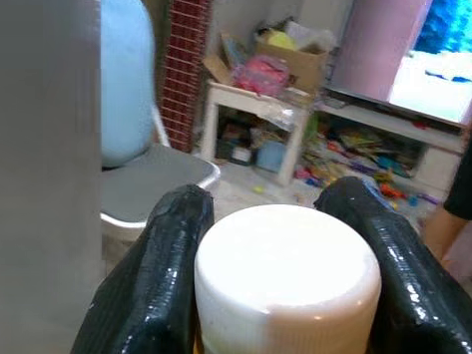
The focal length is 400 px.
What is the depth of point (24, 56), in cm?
41.6
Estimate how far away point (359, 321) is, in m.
0.06
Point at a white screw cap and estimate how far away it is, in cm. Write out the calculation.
Position in the image: (287, 290)
Edges: (197, 305), (376, 305)
Size in the image = 376 - 197 = 179 px
Physical size: about 2.7 cm
Depth = focal length * physical size / size in the image = 400 * 2.7 / 179 = 6.0 cm
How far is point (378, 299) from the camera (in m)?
0.06
